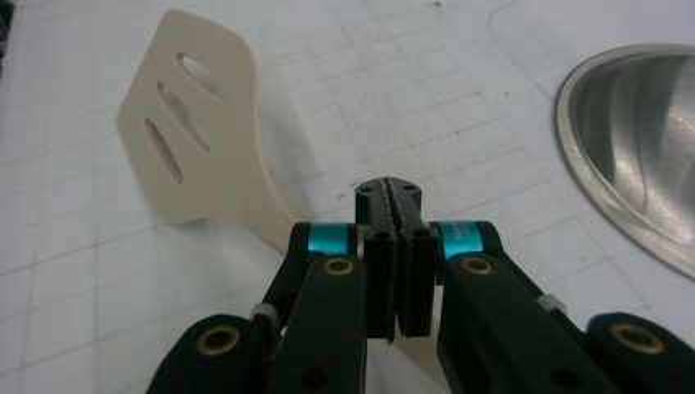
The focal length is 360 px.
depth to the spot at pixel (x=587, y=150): 16.0cm
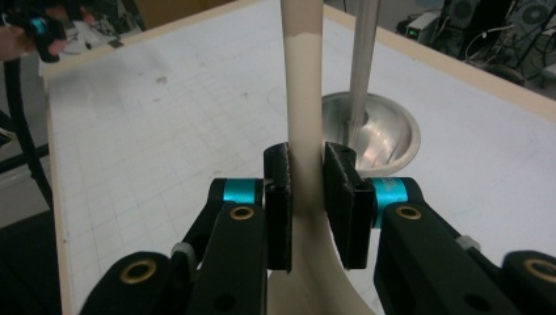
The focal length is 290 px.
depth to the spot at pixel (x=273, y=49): 49.8cm
